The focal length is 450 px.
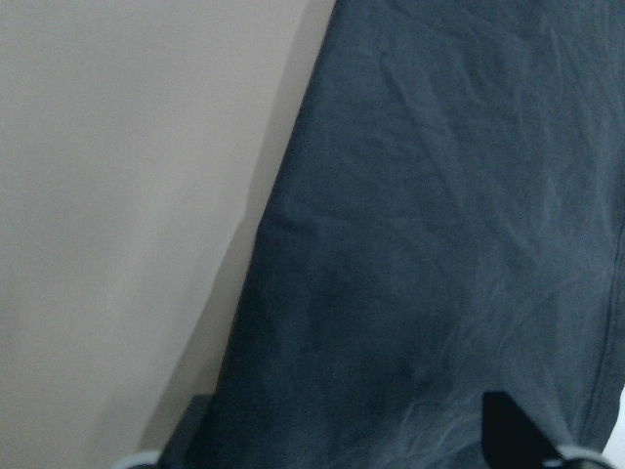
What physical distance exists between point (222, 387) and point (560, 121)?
256mm

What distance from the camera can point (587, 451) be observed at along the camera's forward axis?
293mm

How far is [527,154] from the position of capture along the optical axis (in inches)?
10.50

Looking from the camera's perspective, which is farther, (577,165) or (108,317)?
(577,165)

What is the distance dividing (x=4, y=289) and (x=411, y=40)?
21.3 cm

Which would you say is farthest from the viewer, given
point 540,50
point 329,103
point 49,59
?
point 540,50

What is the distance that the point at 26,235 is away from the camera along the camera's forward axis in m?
0.165

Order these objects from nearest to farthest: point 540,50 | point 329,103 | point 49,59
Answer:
point 49,59, point 329,103, point 540,50

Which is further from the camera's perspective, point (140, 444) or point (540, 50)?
point (540, 50)

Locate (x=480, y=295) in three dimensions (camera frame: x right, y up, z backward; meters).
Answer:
(0.088, -0.030, -0.237)

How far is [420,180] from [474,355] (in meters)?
0.093

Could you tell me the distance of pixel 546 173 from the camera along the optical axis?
0.899ft

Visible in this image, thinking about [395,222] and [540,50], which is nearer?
[395,222]

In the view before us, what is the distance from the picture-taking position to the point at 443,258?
22.7 cm

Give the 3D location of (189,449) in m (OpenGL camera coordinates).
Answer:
(-0.033, -0.057, -0.121)

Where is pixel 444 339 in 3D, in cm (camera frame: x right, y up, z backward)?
(6.4, -5.0, -22.1)

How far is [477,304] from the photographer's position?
235 millimetres

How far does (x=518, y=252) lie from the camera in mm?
257

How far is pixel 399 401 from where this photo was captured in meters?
0.206

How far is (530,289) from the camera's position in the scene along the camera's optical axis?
26.4 centimetres

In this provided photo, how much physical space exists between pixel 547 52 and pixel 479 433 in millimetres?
230

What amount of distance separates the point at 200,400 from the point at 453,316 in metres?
0.135

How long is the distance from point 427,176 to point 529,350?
0.123 m
